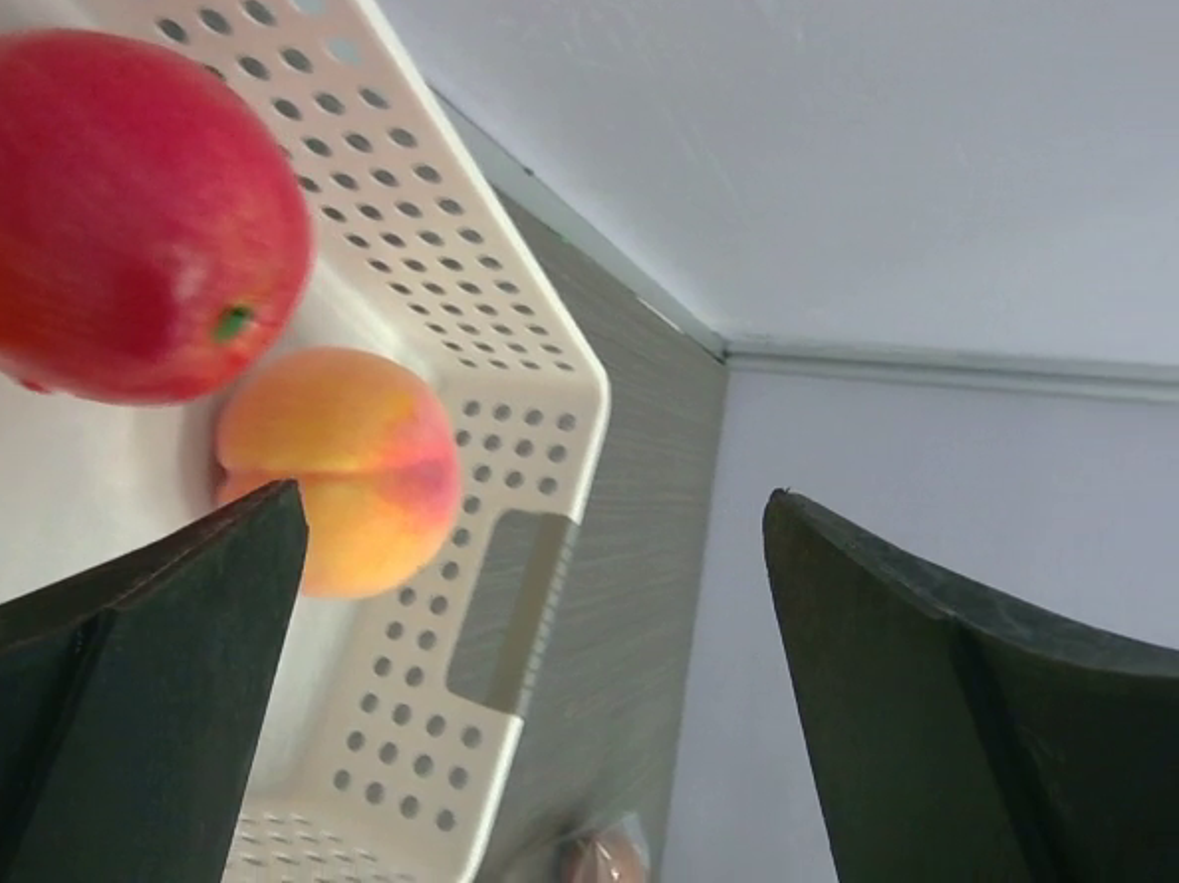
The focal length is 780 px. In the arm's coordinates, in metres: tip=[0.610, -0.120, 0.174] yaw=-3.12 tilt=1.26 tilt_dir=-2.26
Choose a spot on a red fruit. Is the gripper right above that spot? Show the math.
Red fruit: pixel (110, 223)
Where the gripper would land: (74, 449)
Error right in the picture ≈ -0.042 m (as if seen from straight overhead; perspective puts the point's pixel right of the landing spot)
Error up in the picture ≈ 0.050 m
Picture right, in the arm's axes = (cos(yaw), sin(yaw)) = (cos(-3.12), sin(-3.12)) = (-1.000, -0.022)
Picture up, in the arm's axes = (-sin(yaw), cos(yaw)) = (0.022, -1.000)
Move = error right · picture right + error up · picture up = -0.042 · (-1.000, -0.022) + 0.050 · (0.022, -1.000) = (0.043, -0.049) m
New position = tip + move = (0.610, -0.120) + (0.043, -0.049) = (0.653, -0.169) m
Distance to move = √(0.043² + (-0.049)²) = 0.065 m
Lined up (within 0.02 m)? 0.065 ≥ 0.02, so no
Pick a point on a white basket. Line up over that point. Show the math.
White basket: pixel (382, 768)
Where the gripper would land: (74, 449)
Error right in the picture ≈ 0.094 m
Error up in the picture ≈ -0.129 m
Picture right, in the arm's axes = (cos(yaw), sin(yaw)) = (cos(-3.12), sin(-3.12)) = (-1.000, -0.022)
Picture up, in the arm's axes = (-sin(yaw), cos(yaw)) = (0.022, -1.000)
Move = error right · picture right + error up · picture up = 0.094 · (-1.000, -0.022) + (-0.129) · (0.022, -1.000) = (-0.097, 0.127) m
New position = tip + move = (0.610, -0.120) + (-0.097, 0.127) = (0.513, 0.007) m
Distance to move = √((-0.097)² + 0.127²) = 0.160 m
Lined up before the move (within 0.02 m)? 0.160 ≥ 0.02, so no
